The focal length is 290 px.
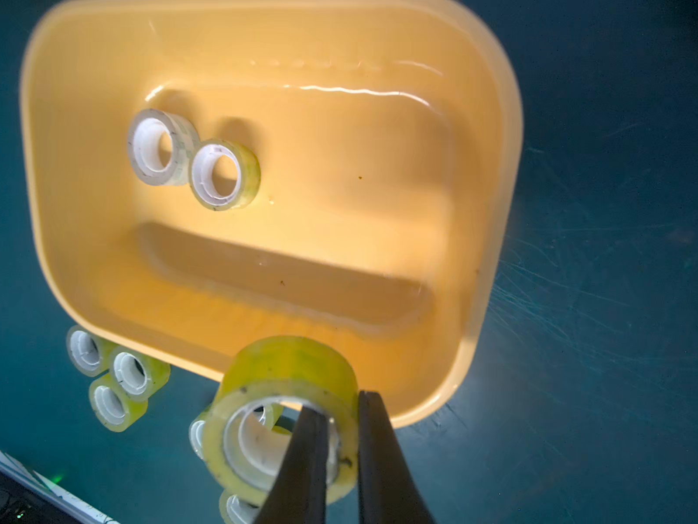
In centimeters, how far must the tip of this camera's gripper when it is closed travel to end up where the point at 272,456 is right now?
2.3

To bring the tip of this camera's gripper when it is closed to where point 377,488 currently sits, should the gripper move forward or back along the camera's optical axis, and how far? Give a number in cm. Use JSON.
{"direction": "back", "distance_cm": 3.5}

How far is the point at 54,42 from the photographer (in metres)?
0.138

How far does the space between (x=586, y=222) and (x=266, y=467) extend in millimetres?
180

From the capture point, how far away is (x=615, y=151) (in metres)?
0.150

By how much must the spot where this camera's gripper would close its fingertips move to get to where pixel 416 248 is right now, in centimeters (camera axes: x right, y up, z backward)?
(4.6, 5.6, -8.1)

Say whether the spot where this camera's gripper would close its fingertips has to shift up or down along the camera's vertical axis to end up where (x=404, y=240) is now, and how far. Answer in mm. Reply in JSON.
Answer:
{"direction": "up", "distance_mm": 61}

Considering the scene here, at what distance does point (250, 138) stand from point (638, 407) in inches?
10.43

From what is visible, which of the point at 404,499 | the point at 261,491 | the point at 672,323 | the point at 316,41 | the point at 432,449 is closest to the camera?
the point at 404,499

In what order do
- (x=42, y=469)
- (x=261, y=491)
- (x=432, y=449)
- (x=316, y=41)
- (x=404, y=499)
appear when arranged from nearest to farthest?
(x=404, y=499)
(x=261, y=491)
(x=316, y=41)
(x=432, y=449)
(x=42, y=469)

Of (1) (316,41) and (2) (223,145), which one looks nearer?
(1) (316,41)

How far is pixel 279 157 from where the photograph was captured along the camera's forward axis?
0.607ft

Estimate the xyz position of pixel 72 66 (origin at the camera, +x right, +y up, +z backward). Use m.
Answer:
(-0.153, 0.101, -0.148)

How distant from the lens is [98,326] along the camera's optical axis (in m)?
0.160

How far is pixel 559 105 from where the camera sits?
0.151 m

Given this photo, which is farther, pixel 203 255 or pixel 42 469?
pixel 42 469

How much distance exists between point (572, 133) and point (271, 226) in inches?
6.82

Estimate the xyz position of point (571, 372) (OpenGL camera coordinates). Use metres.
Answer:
(0.123, -0.057, -0.175)

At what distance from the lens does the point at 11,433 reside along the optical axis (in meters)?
0.328

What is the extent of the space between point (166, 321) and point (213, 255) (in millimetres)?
55

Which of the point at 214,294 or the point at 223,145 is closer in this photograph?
the point at 223,145

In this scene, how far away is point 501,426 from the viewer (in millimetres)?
190

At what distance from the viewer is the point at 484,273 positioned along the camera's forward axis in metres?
0.116

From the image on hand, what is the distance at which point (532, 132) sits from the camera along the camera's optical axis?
6.13 inches

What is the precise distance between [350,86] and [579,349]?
0.186 meters

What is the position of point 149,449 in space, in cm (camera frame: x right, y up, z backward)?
(-19.3, -16.8, -27.3)

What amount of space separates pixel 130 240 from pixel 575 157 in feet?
0.893
